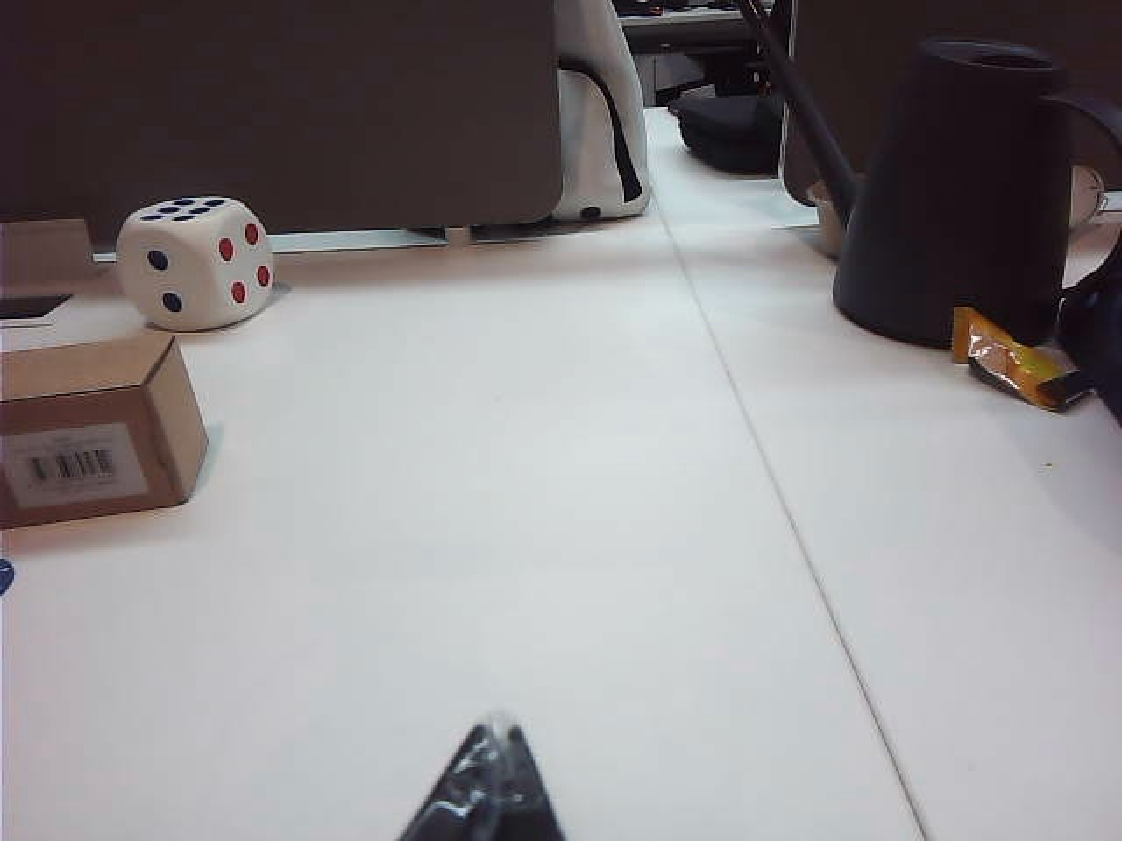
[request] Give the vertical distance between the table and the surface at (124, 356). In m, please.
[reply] about 0.066 meters
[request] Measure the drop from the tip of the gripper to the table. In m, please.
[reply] about 0.146 meters
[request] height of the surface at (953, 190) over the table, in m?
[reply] about 0.098 meters
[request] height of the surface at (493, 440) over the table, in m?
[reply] about 0.000 meters
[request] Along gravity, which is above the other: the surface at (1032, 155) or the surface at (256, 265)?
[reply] the surface at (1032, 155)
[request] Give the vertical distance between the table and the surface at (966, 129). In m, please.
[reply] about 0.132 meters
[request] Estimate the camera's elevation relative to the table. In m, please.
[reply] about 0.226 meters
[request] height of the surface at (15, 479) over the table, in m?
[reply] about 0.026 meters
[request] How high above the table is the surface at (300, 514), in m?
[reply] about 0.000 meters
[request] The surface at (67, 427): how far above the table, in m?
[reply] about 0.049 meters
